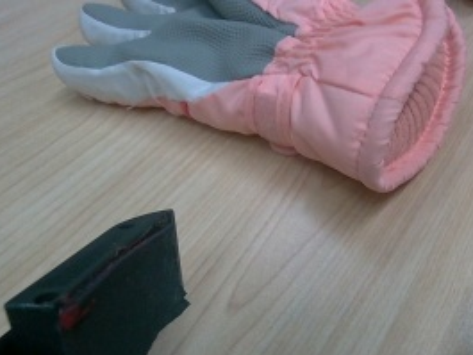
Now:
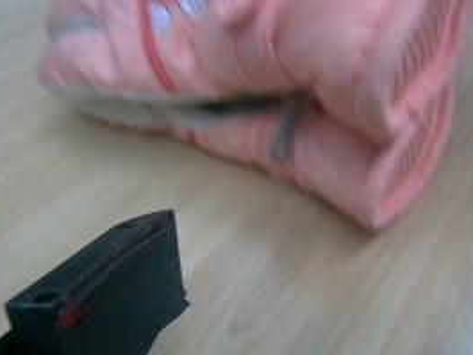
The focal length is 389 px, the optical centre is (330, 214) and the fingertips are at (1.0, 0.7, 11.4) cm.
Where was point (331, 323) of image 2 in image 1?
[336, 298]
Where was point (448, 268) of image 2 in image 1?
[464, 236]
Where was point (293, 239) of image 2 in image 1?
[296, 210]
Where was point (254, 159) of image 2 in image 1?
[252, 130]
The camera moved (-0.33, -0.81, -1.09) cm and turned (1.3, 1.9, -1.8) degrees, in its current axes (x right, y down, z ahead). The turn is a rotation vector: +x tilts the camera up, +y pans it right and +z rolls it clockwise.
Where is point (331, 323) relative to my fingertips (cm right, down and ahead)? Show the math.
In image 1: (336, 298)
Lens distortion: small
Without the rotation = (336, 298) rotated by (-1.3, -1.9, 1.8) degrees = (320, 307)
Disparity in y = 307 - 323 = -16 px
Pixels from centre = 307 - 214 = 93 px
Depth = (focal length * move down - pixels from centre * move ahead) / disparity = (389 * (-0.81) - 93 * (-1.09)) / (-16) = (-315.09 - (-101.37)) / (-16) = -213.72 / (-16) = 13.4 cm
Right of the camera = (x - centre x) * depth / focal length = (331 - 330) * 13.4 / 389 = 0.0 cm
Down from the camera = (y - centre y) * depth / focal length = (323 - 214) * 13.4 / 389 = 3.8 cm
From the fingertips = (right, down, depth) - fingertips = (0.0, 3.8, 13.4) - (1.0, 0.7, 11.4) = (-1.0, 3.1, 2.0) cm
If I closed now, would that point be between the fingertips? no
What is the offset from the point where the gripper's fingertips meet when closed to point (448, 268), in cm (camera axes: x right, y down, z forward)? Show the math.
In image 1: (464, 236)
Lens distortion: small
Without the rotation = (464, 236) rotated by (-1.3, -1.9, 1.8) degrees = (449, 249)
Disparity in y = 249 - 268 = -19 px
Pixels from centre = 249 - 214 = 35 px
Depth = (focal length * move down - pixels from centre * move ahead) / disparity = (389 * (-0.81) - 35 * (-1.09)) / (-19) = (-315.09 - (-38.15)) / (-19) = -276.94 / (-19) = 14.6 cm
Right of the camera = (x - centre x) * depth / focal length = (448 - 330) * 14.6 / 389 = 4.4 cm
Down from the camera = (y - centre y) * depth / focal length = (268 - 214) * 14.6 / 389 = 2.0 cm
From the fingertips = (right, down, depth) - fingertips = (4.4, 2.0, 14.6) - (1.0, 0.7, 11.4) = (3.4, 1.3, 3.2) cm
If I closed now, would that point be between the fingertips? no
